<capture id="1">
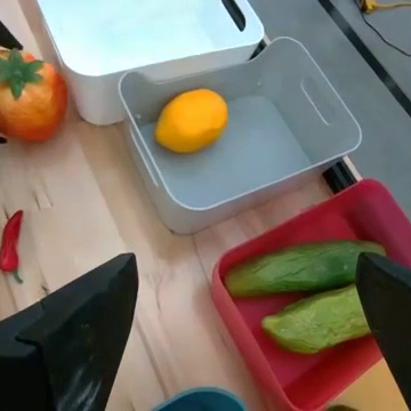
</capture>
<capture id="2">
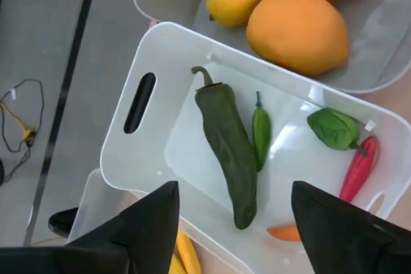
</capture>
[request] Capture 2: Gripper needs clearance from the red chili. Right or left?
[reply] Left.
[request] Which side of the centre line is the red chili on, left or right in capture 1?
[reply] Left.
